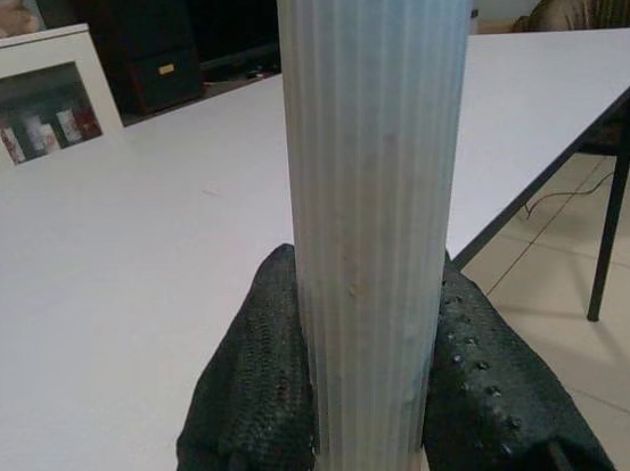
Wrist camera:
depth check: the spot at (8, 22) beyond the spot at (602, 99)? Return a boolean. true
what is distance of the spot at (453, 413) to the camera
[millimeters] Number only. 65
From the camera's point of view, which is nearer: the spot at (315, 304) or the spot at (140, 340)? spot at (315, 304)
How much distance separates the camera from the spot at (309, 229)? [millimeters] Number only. 64
